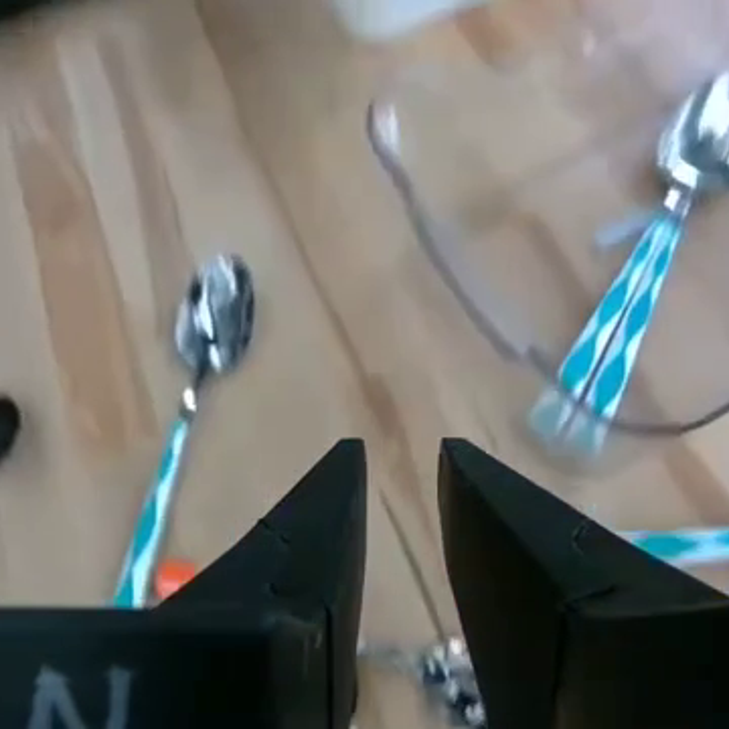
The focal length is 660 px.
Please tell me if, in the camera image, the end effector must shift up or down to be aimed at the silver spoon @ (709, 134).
up
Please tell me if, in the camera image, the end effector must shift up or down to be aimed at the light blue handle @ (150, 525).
down
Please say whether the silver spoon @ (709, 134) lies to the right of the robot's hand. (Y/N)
Y
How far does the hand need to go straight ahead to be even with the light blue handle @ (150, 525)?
roughly 158 mm
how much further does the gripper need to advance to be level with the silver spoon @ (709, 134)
roughly 237 mm
